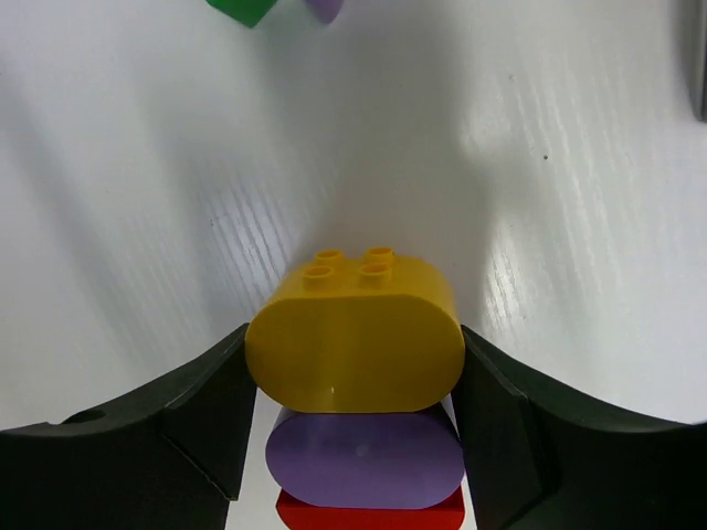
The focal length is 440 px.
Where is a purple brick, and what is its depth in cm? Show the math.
Location: (365, 457)
Endpoints: (267, 462), (462, 455)
Size in the image = √((462 - 267)² + (462 - 455)²) = 195 px
Real size ≈ 5.8 cm
Distance from the camera = focal length · real size / size in the image = 440 · 5.8 / 195 = 13.1 cm
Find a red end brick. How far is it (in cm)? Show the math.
Location: (370, 513)
Endpoints: (279, 513), (463, 507)
Size in the image = √((463 - 279)² + (513 - 507)²) = 184 px
Real size ≈ 5.9 cm
Distance from the camera = focal length · real size / size in the image = 440 · 5.9 / 184 = 14.1 cm
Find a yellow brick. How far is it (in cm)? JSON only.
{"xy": [354, 332], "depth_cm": 11.3}
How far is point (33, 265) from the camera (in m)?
0.17
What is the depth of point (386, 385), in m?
0.12
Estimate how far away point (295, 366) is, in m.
0.12
